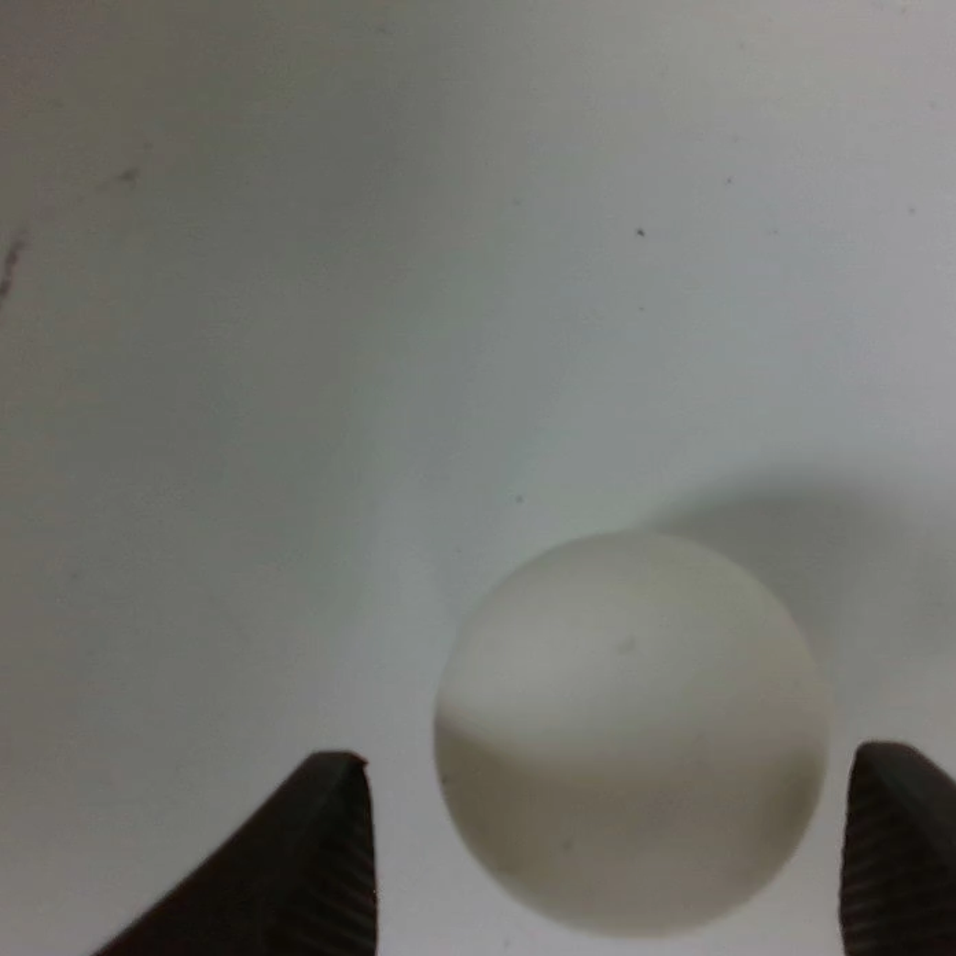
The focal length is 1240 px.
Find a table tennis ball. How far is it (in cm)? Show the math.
Pixel: (632, 705)
Edge pixels: (617, 932), (644, 534)
Apparent size = sqrt((644 - 617)^2 + (932 - 534)^2) = 399 px
Real size: about 3.8 cm
Distance from the camera = focal length * real size / apparent size = 1240 * 3.8 / 399 = 11.8 cm
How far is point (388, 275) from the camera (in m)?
0.147
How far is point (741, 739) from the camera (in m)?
0.112
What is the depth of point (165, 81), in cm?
14.8
